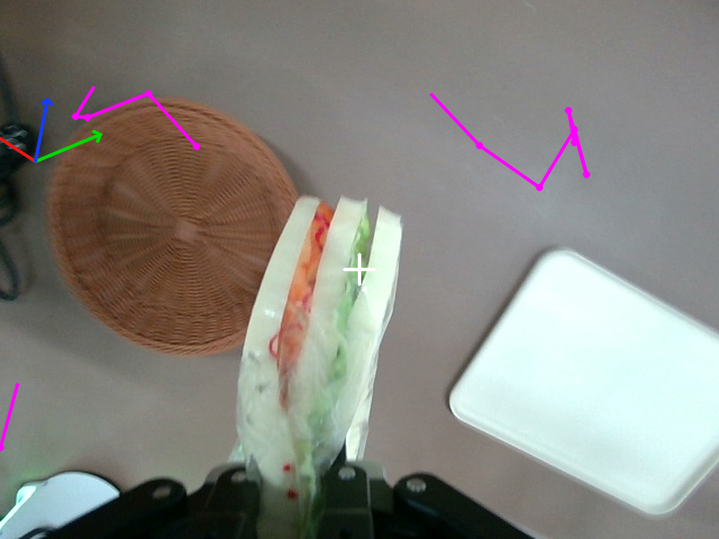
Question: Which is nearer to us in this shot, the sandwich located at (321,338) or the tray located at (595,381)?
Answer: The sandwich is in front.

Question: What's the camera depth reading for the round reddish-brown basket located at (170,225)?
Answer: 51.5 centimeters.

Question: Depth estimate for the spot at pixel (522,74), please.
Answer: The spot at pixel (522,74) sits about 48.7 centimeters away.

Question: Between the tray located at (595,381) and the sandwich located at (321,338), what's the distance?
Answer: Roughly 57.0 centimeters in a straight line.

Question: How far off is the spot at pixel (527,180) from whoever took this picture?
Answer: About 51.6 centimeters.

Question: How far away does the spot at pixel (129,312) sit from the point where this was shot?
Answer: That's 51.8 centimeters.

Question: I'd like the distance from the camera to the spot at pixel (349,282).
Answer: I'd say 13.4 centimeters.

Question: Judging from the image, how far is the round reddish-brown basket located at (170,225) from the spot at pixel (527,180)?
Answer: 42.7 centimeters

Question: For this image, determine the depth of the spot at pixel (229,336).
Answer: Its depth is about 51.5 centimeters.

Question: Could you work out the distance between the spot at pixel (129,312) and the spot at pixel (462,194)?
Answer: It's about 42.2 centimeters.

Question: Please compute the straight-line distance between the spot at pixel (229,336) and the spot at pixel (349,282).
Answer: 41.7 centimeters or so.

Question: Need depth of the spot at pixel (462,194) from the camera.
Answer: 52.2 centimeters, roughly.

